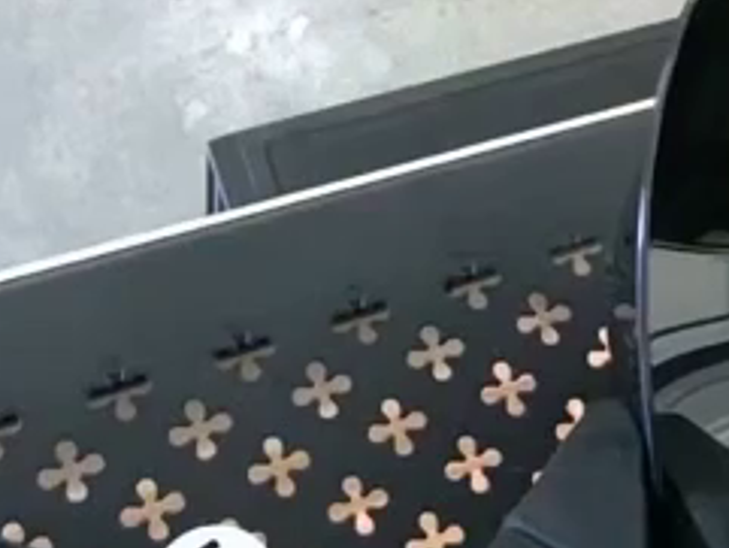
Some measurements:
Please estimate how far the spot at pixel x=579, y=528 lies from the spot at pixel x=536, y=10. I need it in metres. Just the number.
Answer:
1.273
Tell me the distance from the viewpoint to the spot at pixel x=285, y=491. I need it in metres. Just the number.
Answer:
0.130
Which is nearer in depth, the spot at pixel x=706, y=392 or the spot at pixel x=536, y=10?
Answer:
spot at pixel x=706, y=392
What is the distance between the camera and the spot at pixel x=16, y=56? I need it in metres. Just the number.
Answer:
1.245
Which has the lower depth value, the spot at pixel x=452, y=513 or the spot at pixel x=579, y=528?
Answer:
spot at pixel x=579, y=528
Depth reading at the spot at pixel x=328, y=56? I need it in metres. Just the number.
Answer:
1.253
